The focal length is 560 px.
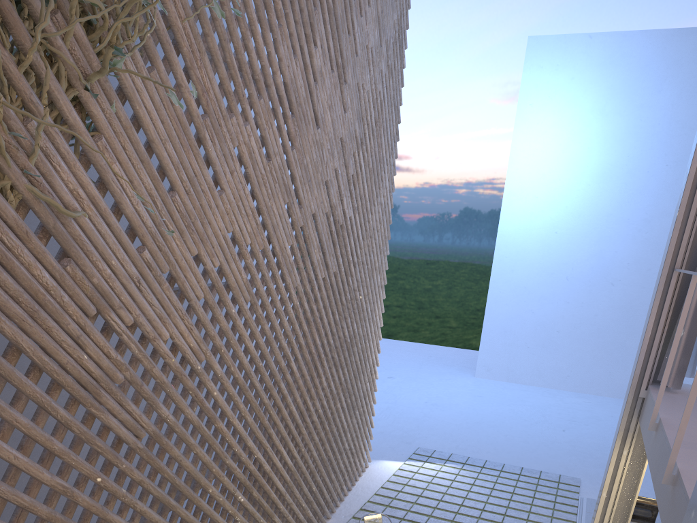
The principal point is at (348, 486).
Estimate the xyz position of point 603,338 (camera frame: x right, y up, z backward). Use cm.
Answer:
(368, 213, -808)

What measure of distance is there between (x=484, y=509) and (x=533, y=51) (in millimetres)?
6554

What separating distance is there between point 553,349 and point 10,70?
8264 mm

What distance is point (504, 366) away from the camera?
28.7 ft

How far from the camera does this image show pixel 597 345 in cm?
814

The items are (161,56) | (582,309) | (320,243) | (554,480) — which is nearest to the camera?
(320,243)

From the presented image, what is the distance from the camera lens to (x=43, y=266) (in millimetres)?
1312

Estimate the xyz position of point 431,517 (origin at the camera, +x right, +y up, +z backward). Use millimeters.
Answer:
(640, -233, -4298)

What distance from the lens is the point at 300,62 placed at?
2387 millimetres

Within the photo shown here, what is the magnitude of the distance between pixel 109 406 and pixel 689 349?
222 cm

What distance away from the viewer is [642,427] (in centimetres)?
241

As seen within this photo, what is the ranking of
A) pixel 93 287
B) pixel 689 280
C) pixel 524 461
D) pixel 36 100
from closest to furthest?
pixel 36 100, pixel 93 287, pixel 689 280, pixel 524 461

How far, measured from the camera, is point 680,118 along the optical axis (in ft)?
22.6

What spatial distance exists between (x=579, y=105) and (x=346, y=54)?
5.95 m

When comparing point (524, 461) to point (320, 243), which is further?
point (524, 461)

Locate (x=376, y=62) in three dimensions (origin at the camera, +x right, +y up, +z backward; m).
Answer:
(0.17, 2.55, -3.37)

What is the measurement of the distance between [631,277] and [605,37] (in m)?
2.88

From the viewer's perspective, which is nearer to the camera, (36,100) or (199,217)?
(36,100)

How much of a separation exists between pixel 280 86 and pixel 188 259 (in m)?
0.99

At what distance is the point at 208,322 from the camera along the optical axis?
6.64 feet

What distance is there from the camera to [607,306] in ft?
26.0

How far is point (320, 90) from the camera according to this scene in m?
2.64

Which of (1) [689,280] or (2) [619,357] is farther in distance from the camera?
(2) [619,357]
